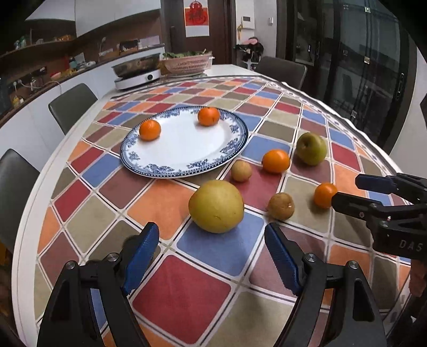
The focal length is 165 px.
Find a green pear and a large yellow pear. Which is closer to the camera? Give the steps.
Green pear: pixel (311, 149), depth ~ 19.3 cm
Large yellow pear: pixel (216, 206), depth ~ 13.1 cm
Compare the depths: 13.1 < 19.3
Answer: large yellow pear
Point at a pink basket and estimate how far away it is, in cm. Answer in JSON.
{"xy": [188, 63], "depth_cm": 59.8}
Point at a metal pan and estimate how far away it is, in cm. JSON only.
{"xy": [136, 65], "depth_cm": 54.8}
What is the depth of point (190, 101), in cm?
40.6
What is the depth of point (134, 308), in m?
0.103
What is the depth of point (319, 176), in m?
0.202
